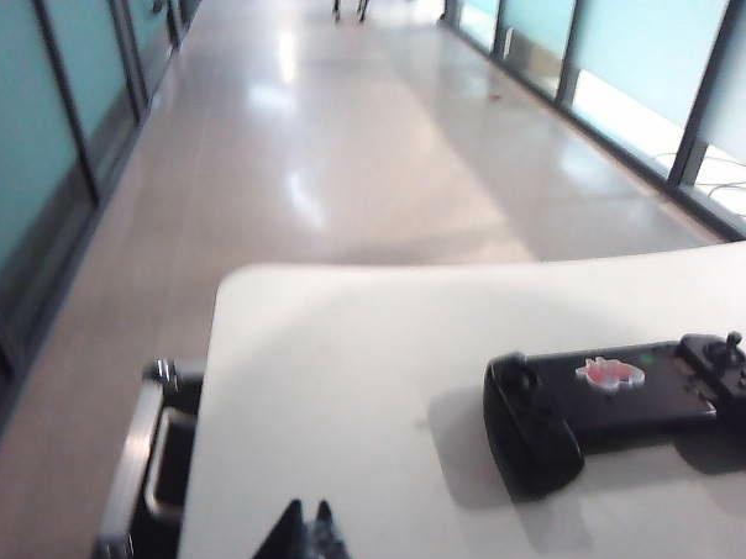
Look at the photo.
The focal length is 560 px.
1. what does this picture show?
it shows a black game controller with a red sticker on a white tabletop, with a shiny hallway stretching out behind it.
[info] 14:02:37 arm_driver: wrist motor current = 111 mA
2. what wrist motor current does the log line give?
the log gives a wrist motor current of 111 mA.
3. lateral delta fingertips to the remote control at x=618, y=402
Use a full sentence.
The arm's lateral step to align the jaws with the remote control at x=618, y=402 is 19.7cm to the right.
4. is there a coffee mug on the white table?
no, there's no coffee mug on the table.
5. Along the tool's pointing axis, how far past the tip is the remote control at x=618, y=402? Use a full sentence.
The forward distance from the fingertips along the gripper's axis to the remote control at x=618, y=402 is 26.4cm.
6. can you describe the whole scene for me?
a white table with rounded corners fills the lower part of the view, with a black game controller lying on its right side. beyond it is a long corridor with a glossy floor and frosted glass panels in dark frames on both sides. part of a chair or metal frame shows at the left edge of the table, and the tips of a dark gripper poke in at the bottom.
